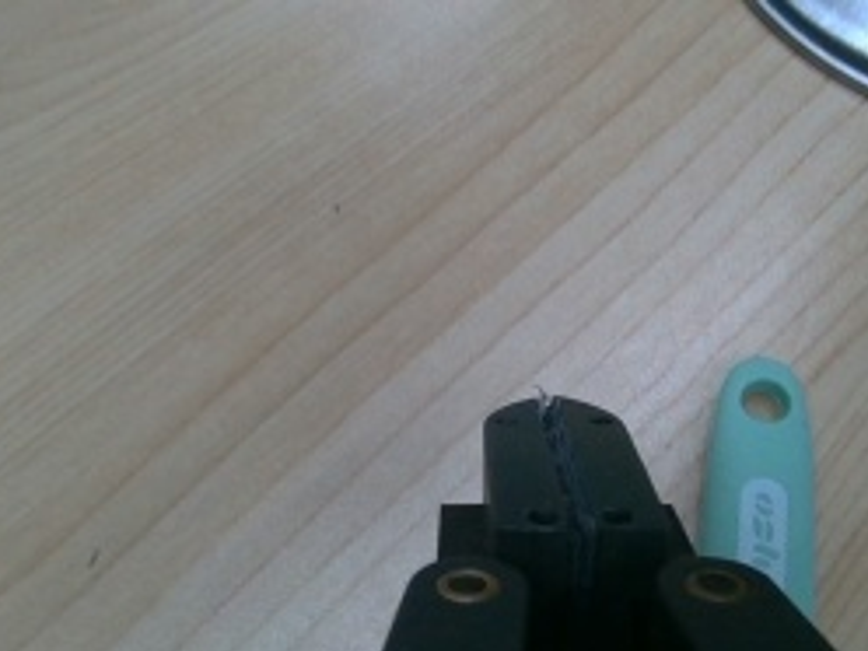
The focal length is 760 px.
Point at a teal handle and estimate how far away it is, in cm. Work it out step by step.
Location: (754, 533)
Edge pixels: (705, 488), (813, 488)
Apparent size = 813 - 705 = 108 px
Actual size ≈ 1.7 cm
Distance = focal length * actual size / apparent size = 760 * 1.7 / 108 = 12.0 cm
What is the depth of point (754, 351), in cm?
13.5
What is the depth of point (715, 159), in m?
0.149
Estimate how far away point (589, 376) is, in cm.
13.5
